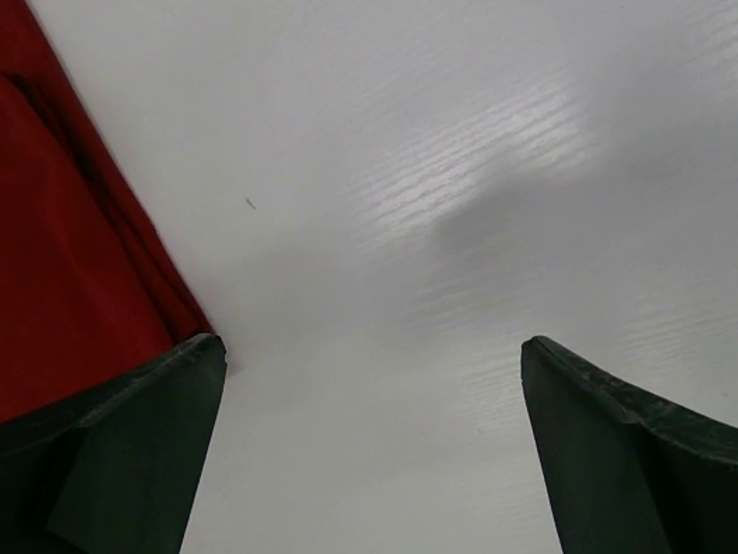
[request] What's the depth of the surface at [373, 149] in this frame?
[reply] 0.233 metres from the camera.
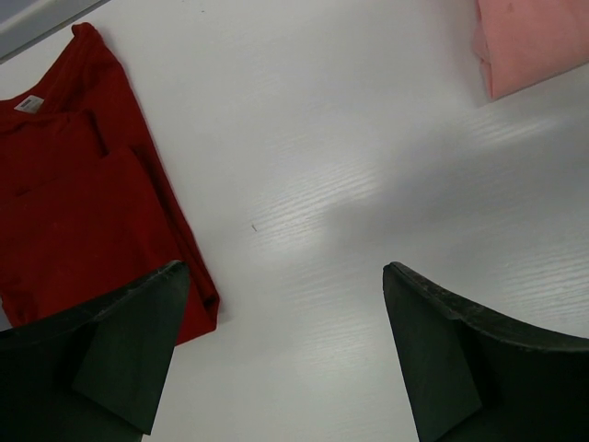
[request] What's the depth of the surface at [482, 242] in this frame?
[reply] 0.275 metres from the camera.
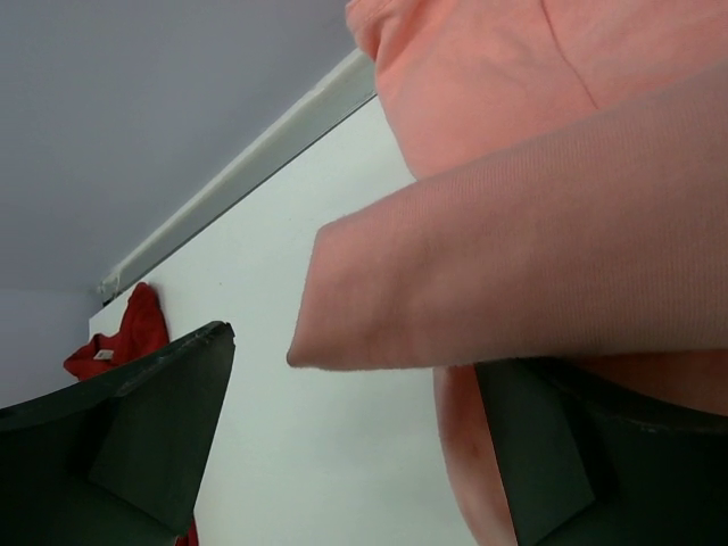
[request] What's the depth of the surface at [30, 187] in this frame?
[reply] 0.322 metres from the camera.
